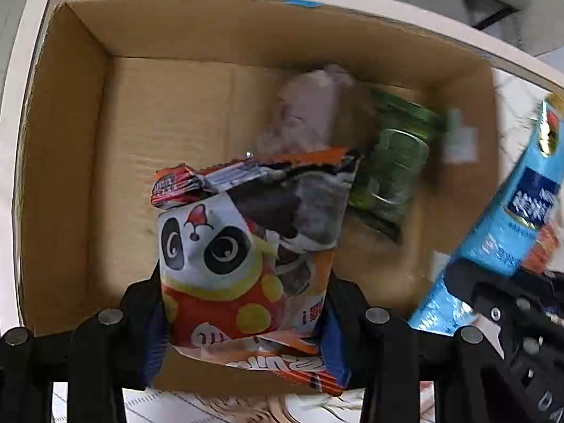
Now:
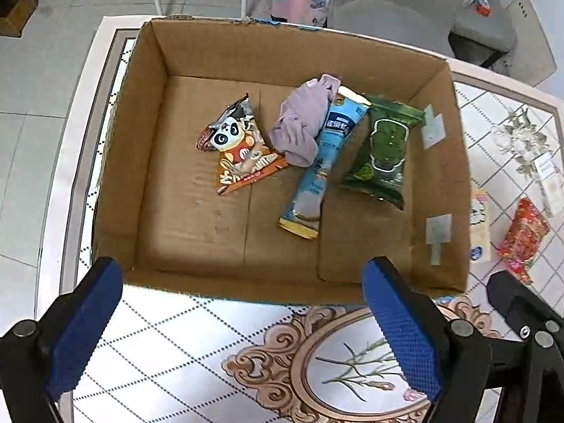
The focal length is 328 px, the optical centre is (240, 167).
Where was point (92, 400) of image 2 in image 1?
hidden
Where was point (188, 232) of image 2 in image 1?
[146, 267]
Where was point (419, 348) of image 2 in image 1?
on the gripper
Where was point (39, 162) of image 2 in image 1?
hidden
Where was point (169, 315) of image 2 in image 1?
hidden
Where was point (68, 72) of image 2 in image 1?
hidden
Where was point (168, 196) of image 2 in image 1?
[118, 223]
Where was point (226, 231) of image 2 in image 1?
hidden
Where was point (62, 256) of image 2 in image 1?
[15, 286]
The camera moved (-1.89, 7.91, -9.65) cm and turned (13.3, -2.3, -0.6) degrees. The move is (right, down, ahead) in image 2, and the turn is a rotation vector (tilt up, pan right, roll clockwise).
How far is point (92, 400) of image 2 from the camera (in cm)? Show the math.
In image 1: hidden, so can't triangulate
Depth ≈ 29.9 cm
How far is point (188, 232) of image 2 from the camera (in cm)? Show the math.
In image 1: (146, 267)
Lens distortion: too large to triangulate
Depth ≈ 34.9 cm
